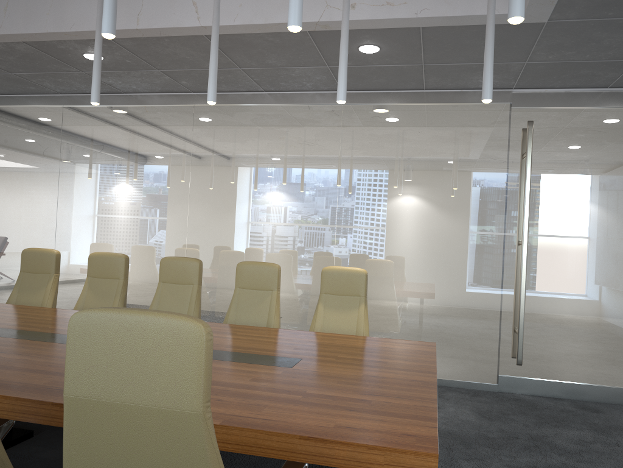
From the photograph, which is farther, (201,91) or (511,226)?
(201,91)

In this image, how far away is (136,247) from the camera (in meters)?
7.31

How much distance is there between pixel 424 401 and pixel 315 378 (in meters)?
0.61

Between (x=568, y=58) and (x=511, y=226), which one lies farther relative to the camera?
(x=511, y=226)

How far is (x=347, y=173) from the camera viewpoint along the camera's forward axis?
22.0ft

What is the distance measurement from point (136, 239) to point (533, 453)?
5385mm

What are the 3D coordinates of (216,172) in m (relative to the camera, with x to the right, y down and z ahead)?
(-1.25, -0.81, 7.08)

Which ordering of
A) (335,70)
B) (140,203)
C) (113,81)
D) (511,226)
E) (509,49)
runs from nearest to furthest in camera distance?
(509,49) < (335,70) < (511,226) < (113,81) < (140,203)

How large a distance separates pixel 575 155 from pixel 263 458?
4.74 m

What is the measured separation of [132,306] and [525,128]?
5.48m

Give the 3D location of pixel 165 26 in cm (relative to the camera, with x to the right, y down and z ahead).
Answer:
(-132, -188, 490)

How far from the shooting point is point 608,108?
608 centimetres

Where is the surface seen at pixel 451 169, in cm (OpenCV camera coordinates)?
(166, -76, 642)

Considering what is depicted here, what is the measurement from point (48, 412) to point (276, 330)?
2219 millimetres

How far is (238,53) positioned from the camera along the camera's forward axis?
5536 millimetres

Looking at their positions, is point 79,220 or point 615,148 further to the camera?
point 79,220

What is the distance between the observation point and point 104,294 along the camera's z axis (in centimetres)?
536

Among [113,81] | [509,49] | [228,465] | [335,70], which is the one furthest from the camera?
[113,81]

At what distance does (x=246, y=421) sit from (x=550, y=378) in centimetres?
507

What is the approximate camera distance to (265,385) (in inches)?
106

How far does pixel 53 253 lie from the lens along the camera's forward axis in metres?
5.57

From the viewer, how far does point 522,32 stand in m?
4.63

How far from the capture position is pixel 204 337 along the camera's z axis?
147 centimetres
